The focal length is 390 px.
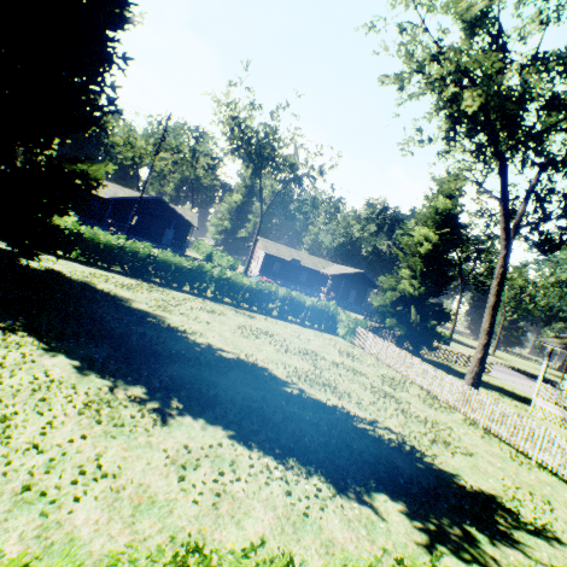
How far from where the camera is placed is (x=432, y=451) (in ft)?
39.7

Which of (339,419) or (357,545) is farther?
(339,419)

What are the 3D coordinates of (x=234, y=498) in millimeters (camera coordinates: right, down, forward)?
(-800, 3594, 6882)

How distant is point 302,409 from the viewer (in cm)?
1200

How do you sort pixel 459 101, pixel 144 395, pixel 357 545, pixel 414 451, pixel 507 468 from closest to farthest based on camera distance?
pixel 357 545, pixel 144 395, pixel 414 451, pixel 507 468, pixel 459 101

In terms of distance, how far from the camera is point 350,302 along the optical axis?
6843 centimetres

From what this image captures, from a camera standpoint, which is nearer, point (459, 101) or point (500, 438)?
point (500, 438)

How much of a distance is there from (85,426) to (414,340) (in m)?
27.7

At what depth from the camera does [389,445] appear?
11370 mm

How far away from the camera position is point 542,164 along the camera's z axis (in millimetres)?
20878

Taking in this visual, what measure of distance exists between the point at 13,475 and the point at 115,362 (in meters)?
5.14

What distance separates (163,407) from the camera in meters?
9.27

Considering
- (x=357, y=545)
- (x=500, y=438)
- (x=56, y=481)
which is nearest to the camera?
(x=56, y=481)

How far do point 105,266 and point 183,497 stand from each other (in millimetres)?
21125

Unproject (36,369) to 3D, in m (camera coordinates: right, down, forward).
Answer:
(-5.46, 1.87, 9.06)

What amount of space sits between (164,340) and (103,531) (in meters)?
8.87

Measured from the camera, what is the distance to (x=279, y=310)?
1142 inches

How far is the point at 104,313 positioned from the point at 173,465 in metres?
9.51

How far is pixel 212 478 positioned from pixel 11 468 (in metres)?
3.05

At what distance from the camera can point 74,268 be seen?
2169cm

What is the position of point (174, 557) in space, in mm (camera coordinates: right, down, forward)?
(-763, 1928, 2950)

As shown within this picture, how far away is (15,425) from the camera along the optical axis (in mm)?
6930

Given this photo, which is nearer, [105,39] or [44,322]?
[44,322]
